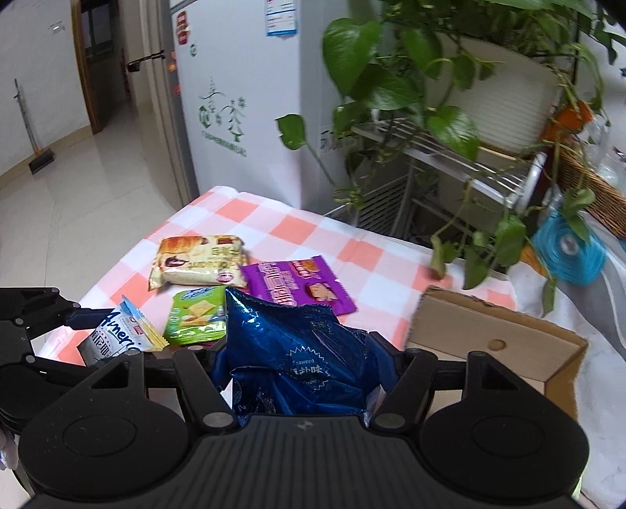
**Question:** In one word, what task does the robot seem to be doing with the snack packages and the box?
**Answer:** Packing

**Question:** Range to the spot at (431, 82)?
**Answer:** ~23 cm.

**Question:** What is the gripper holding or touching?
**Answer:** The gripper is holding a shiny dark blue package.

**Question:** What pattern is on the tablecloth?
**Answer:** Checkered squares

**Question:** Which is nearer to the camera, would you say: the blue bag @ (297, 352) or the cardboard box @ (489, 332)?
**Answer:** The blue bag.

